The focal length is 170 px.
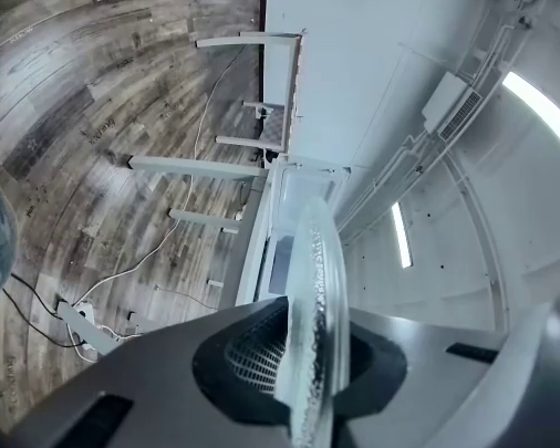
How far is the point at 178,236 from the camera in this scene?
1.246m

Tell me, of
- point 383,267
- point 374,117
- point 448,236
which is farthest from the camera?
point 383,267

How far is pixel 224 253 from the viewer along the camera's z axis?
7.648 feet

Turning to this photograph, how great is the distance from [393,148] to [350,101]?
4.820ft

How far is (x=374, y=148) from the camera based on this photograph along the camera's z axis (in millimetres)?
3066

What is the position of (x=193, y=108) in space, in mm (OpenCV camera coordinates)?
(-671, -855, 1029)

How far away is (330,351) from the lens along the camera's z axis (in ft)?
0.212

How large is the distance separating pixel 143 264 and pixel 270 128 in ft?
5.780

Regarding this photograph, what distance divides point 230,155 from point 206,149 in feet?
2.001

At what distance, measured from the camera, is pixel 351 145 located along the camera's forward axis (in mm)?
3140

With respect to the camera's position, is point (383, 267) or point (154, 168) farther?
point (383, 267)

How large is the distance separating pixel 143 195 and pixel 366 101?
3.436m

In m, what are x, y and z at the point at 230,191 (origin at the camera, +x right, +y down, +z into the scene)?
(-0.684, -0.439, 2.241)

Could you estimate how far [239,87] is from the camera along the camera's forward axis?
1.655 meters

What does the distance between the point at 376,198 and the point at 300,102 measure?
9.463ft

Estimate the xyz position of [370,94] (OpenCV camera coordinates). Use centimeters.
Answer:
(154.9, -227.8, 219.0)

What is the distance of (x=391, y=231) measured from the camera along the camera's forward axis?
3783mm

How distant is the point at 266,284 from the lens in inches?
24.78

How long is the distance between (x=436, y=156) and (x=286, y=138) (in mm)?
2820

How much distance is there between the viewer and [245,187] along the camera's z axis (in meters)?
2.734

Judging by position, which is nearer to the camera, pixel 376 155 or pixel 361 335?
pixel 361 335

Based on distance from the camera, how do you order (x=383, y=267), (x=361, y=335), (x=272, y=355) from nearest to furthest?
1. (x=361, y=335)
2. (x=272, y=355)
3. (x=383, y=267)

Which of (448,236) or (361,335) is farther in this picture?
(448,236)
